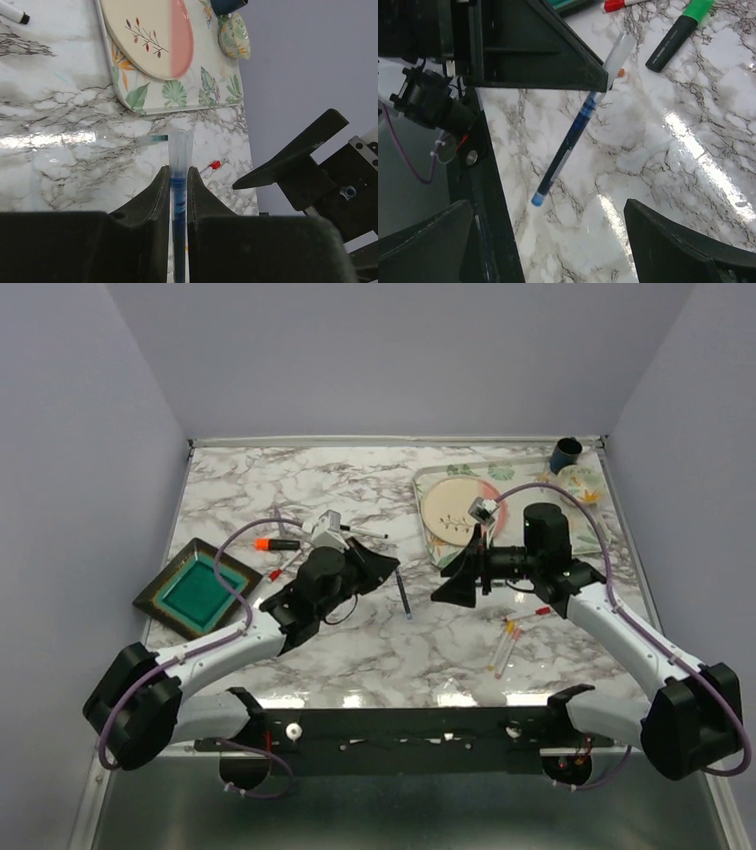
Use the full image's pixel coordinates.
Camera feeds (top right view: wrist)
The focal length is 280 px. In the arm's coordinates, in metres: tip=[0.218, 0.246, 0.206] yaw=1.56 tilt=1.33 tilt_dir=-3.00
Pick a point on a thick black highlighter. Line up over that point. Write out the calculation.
Thick black highlighter: at (678, 31)
Where the gripper would land: (646, 247)
Error right in the image ~ 0.081 m
Error up in the image ~ 0.252 m
Image right, in the arm's axes = (cos(yaw), sin(yaw)) = (cos(1.56), sin(1.56)) = (0.011, 1.000)
Image up, in the arm's axes = (-sin(yaw), cos(yaw)) = (-1.000, 0.011)
Move = error right * image right + error up * image up = 0.081 * (0.011, 1.000) + 0.252 * (-1.000, 0.011) = (-0.251, 0.084) m
Goal = tip + move = (0.218, 0.246) + (-0.251, 0.084) = (-0.033, 0.330) m
Length of the move = sqrt((-0.251)**2 + 0.084**2) = 0.265 m
Lined up before moving (within 0.02 m)? 0.265 >= 0.02, so no
